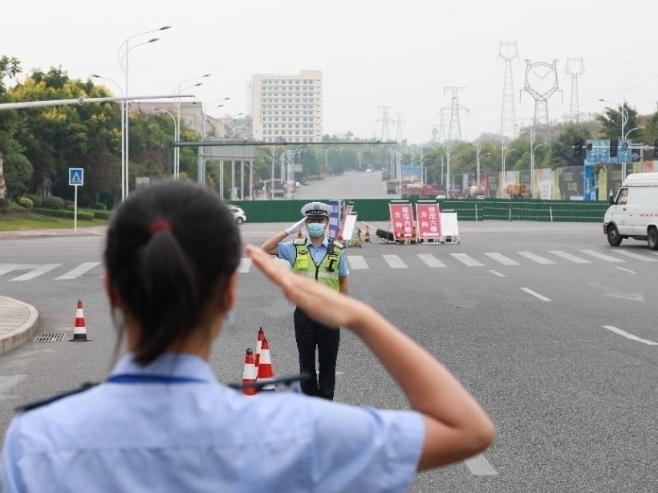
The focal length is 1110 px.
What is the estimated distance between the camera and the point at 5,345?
1414 centimetres

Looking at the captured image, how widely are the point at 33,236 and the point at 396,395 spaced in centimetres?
4264

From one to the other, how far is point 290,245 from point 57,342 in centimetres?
742

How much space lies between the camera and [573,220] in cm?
7502

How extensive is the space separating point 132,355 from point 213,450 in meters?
0.23

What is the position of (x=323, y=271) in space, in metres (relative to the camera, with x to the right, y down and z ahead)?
(-0.04, 0.19, 8.48)

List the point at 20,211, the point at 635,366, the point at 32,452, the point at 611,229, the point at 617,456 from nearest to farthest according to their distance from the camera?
1. the point at 32,452
2. the point at 617,456
3. the point at 635,366
4. the point at 611,229
5. the point at 20,211

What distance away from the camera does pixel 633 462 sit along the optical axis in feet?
24.5

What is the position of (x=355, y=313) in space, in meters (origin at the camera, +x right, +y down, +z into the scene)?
(0.05, 0.12, 2.02)

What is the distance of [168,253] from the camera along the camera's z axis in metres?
1.86

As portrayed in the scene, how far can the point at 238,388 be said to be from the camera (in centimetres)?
209

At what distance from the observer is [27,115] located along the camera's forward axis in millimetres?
79649

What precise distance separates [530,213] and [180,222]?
76.0 metres

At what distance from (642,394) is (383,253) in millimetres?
25585

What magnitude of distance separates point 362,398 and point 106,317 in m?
9.16

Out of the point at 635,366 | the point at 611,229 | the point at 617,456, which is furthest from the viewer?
the point at 611,229

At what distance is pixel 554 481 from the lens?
6948 millimetres

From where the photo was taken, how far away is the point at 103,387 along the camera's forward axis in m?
1.90

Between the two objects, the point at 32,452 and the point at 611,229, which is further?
the point at 611,229

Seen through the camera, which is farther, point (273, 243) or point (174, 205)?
point (273, 243)

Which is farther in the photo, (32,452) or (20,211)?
(20,211)

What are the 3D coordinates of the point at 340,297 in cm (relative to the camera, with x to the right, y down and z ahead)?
(2, 10, 206)

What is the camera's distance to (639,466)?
7.33m
